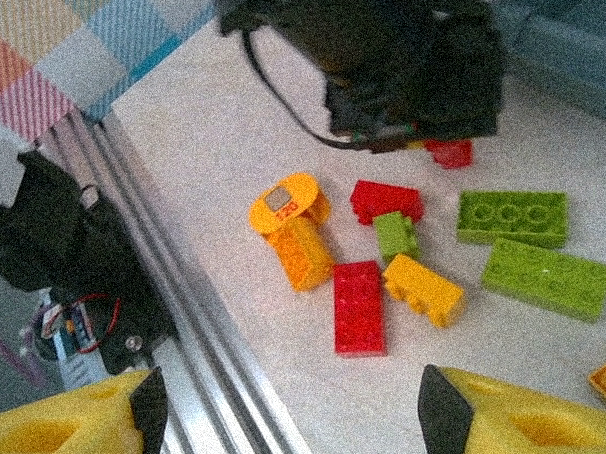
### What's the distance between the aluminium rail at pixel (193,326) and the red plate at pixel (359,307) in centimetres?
About 15.0 cm, straight-line.

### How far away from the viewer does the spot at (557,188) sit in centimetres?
Estimated at 29.8 cm.

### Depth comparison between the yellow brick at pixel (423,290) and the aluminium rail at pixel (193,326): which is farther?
The aluminium rail is the farther one.

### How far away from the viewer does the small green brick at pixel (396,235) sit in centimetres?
29.0 cm or so.

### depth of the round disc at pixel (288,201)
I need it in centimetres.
33.6 cm or so.

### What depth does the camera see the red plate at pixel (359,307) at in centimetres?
Approximately 29.0 cm.

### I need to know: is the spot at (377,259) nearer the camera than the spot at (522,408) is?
no

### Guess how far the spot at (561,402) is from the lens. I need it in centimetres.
About 7.3 cm.

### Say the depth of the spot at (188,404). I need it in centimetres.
Its depth is about 32.2 cm.

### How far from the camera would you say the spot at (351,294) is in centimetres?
I'd estimate 29.6 cm.

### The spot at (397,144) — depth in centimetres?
About 26.2 cm from the camera.

